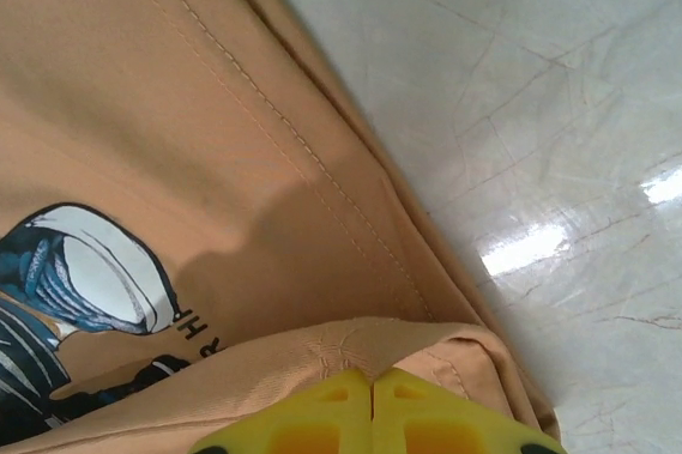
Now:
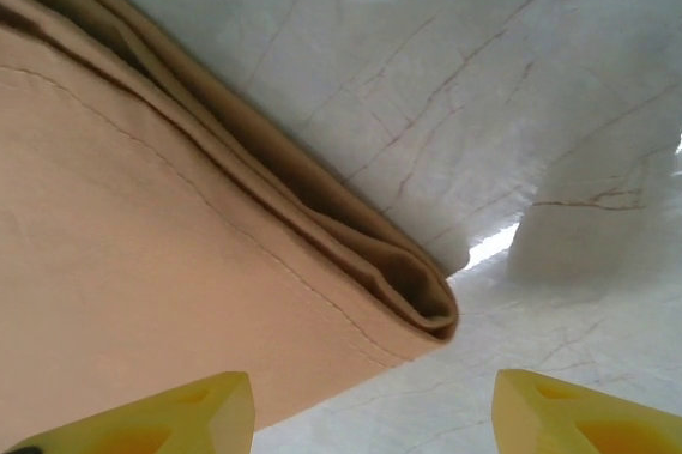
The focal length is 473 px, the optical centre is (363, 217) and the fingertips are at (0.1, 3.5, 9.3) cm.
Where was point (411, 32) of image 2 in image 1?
[583, 201]
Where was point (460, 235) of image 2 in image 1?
[555, 330]
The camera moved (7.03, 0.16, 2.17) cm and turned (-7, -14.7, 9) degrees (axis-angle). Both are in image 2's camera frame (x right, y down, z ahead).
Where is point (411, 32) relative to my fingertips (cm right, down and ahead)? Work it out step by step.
In image 1: (583, 201)
Lens distortion: small
Without the rotation = (583, 201) rotated by (7, 14.7, -9) degrees = (749, 82)
Shift in x = 749 - 411 = 338 px
Pixels from centre = 749 - 363 = 386 px
Depth = (focal length × move right - pixels from centre × move ahead) / shift = (473 × 7.03 - 386 × 2.17) / 338 = (3325.19 - 837.62) / 338 = 2487.57 / 338 = 7.4 cm
Right of the camera = (x - centre x) × depth / focal length = (411 - 363) × 7.4 / 473 = 0.8 cm
Down from the camera = (y - centre y) × depth / focal length = (32 - 217) × 7.4 / 473 = -2.9 cm
Offset = (right, down, depth) - fingertips = (0.8, -2.9, 7.4) - (0.1, 3.5, 9.3) = (0.7, -6.4, -1.9) cm
Would the fingertips close on that exact spot? no
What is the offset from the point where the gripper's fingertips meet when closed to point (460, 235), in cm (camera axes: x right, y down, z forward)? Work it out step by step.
In image 1: (555, 330)
Lens distortion: small
Without the rotation = (555, 330) rotated by (7, 14.7, -9) degrees = (725, 237)
Shift in x = 725 - 460 = 265 px
Pixels from centre = 725 - 363 = 362 px
Depth = (focal length × move right - pixels from centre × move ahead) / shift = (473 × 7.03 - 362 × 2.17) / 265 = (3325.19 - 785.54) / 265 = 2539.65 / 265 = 9.6 cm
Right of the camera = (x - centre x) × depth / focal length = (460 - 363) × 9.6 / 473 = 2.0 cm
Down from the camera = (y - centre y) × depth / focal length = (235 - 217) × 9.6 / 473 = 0.4 cm
Offset = (right, down, depth) - fingertips = (2.0, 0.4, 9.6) - (0.1, 3.5, 9.3) = (1.9, -3.1, 0.3) cm
Would the fingertips close on that exact spot? no
